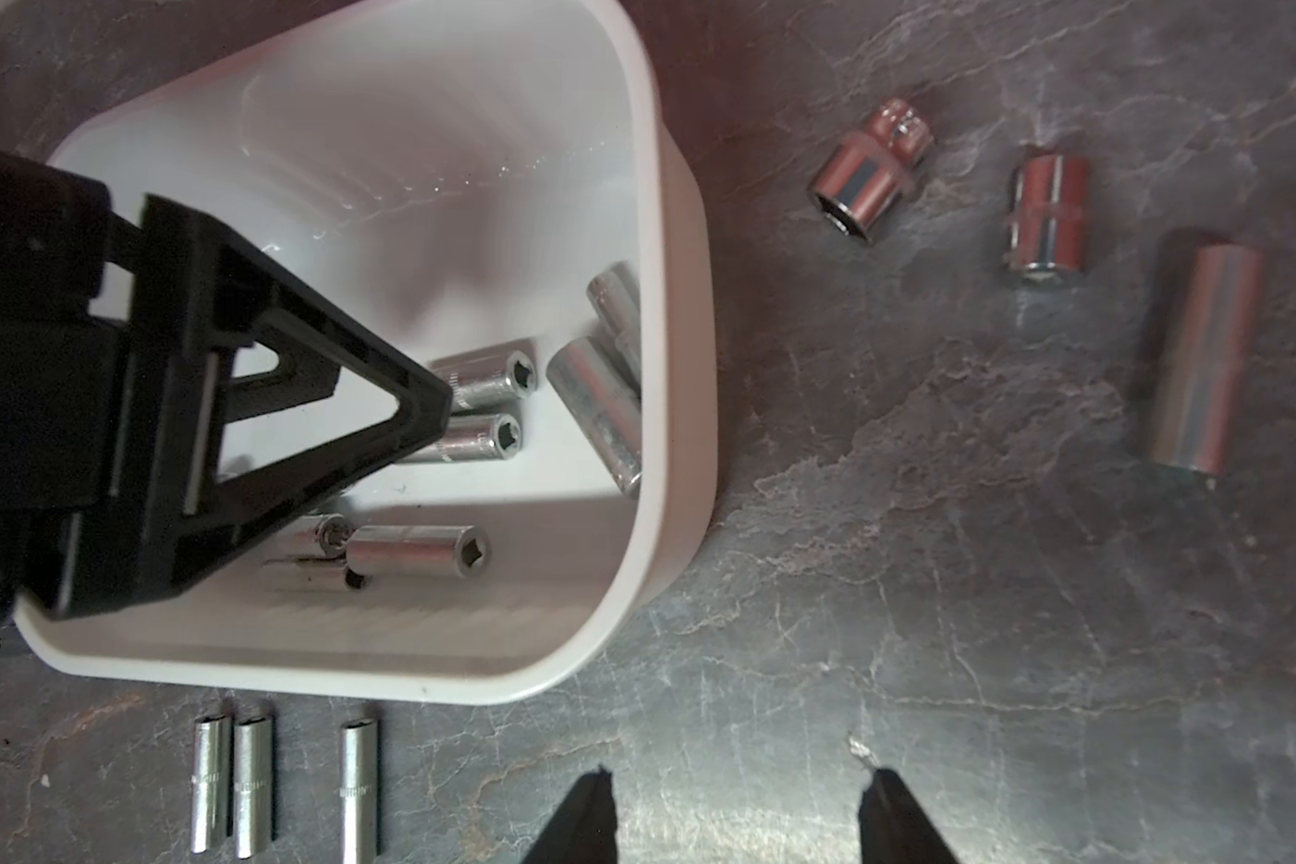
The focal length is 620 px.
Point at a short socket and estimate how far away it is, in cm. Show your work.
Position in the image: (865, 176)
Edges: (843, 137), (907, 196)
Apparent size = √((907 − 843)² + (196 − 137)²) = 87 px
True size ≈ 2.2 cm
Depth = focal length × true size / apparent size = 620 × 2.2 / 87 = 15.7 cm
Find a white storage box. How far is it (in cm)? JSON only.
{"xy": [434, 146], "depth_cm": 20.7}
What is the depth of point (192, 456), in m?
0.120
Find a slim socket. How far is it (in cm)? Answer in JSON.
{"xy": [360, 731], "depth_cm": 22.6}
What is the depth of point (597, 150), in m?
0.205
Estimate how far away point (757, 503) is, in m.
0.188
